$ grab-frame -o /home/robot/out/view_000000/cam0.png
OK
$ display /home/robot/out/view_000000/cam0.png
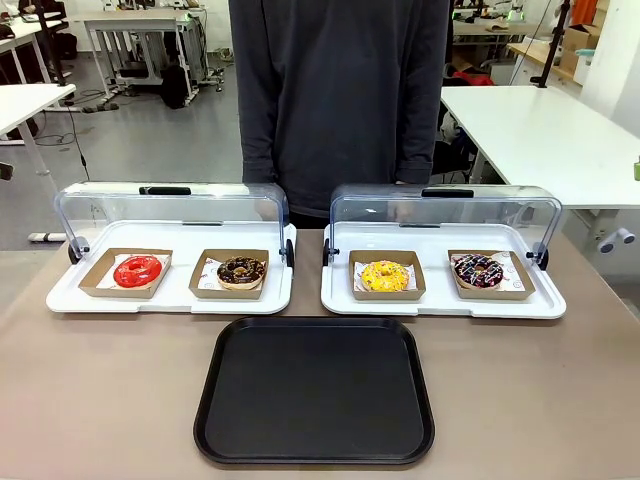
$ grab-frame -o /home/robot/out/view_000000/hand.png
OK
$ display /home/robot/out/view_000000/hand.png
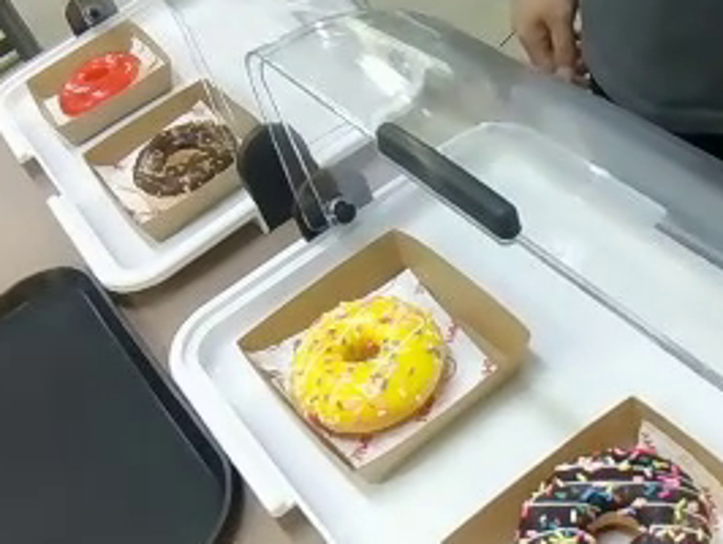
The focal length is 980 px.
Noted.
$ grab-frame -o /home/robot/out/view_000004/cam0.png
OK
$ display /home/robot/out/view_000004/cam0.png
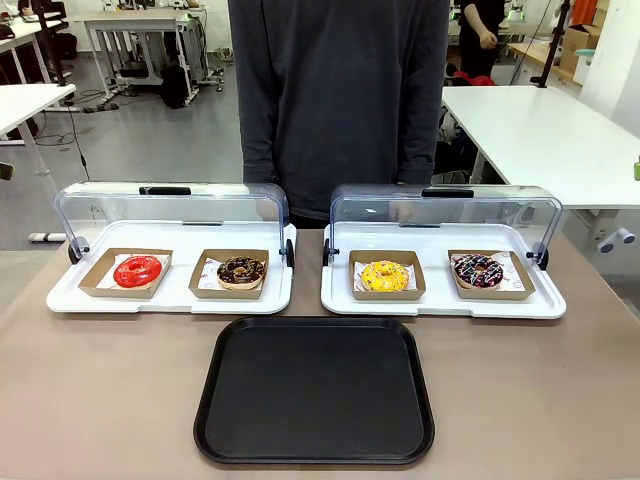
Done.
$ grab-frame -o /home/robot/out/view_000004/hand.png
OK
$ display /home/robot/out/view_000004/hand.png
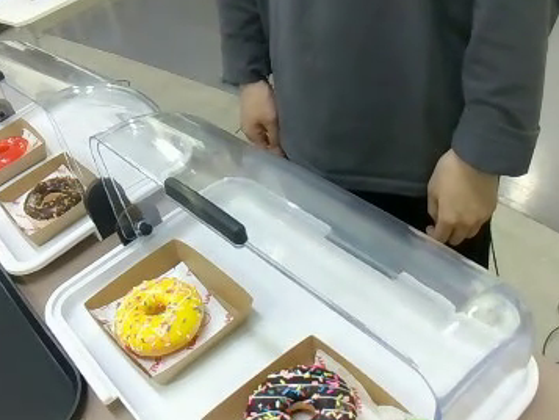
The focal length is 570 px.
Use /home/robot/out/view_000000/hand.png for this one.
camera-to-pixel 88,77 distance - 37.5 in
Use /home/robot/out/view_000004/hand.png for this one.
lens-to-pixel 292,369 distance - 19.0 in
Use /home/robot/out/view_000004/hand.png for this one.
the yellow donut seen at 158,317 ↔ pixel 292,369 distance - 5.7 in
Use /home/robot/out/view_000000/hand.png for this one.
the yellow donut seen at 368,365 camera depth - 22.0 in
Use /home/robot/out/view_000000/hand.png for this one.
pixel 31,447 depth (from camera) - 25.8 in
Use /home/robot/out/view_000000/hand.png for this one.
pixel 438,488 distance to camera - 20.6 in
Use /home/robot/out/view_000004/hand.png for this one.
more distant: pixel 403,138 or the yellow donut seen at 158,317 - pixel 403,138
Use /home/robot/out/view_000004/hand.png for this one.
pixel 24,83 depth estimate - 26.6 in
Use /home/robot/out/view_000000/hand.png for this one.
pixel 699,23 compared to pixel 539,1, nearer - pixel 699,23
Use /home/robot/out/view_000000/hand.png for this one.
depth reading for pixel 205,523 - 22.1 in
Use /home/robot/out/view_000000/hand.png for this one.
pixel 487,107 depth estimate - 20.3 in
